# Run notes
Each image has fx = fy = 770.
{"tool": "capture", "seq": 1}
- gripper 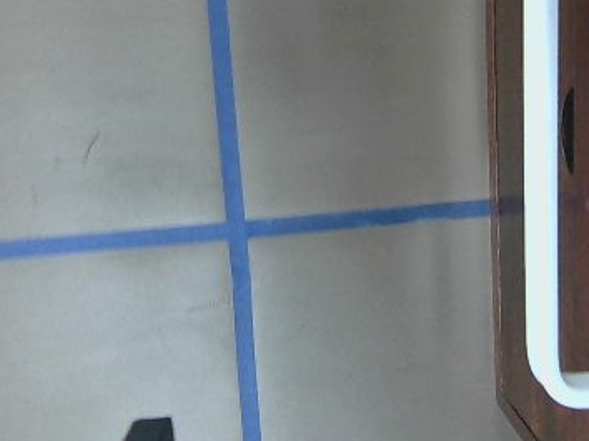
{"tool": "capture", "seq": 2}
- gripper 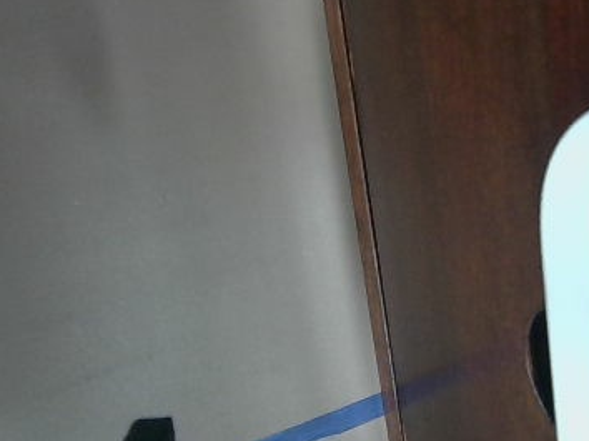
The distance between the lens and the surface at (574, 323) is 13.0cm.
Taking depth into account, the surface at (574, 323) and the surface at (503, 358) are 8.9cm apart.
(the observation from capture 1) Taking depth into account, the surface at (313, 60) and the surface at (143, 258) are 13.8cm apart.
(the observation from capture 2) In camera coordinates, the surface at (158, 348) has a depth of 27.0cm.
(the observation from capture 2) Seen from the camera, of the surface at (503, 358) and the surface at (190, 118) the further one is the surface at (190, 118).
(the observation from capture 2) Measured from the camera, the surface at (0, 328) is 24.9cm away.
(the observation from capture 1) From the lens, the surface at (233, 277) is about 42.6cm away.
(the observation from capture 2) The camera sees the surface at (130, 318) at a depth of 26.4cm.
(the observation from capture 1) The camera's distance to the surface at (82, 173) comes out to 40.6cm.
